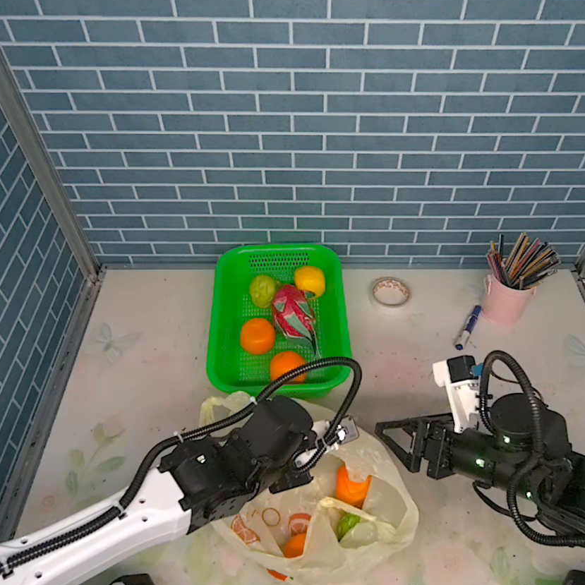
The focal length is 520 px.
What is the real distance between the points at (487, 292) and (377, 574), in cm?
59.0
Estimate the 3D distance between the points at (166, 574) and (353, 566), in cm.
32.0
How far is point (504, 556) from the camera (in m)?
0.83
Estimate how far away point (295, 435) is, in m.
0.58
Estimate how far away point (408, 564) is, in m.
0.82
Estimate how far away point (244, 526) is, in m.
0.76
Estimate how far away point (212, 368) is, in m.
0.95
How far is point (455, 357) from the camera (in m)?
0.64
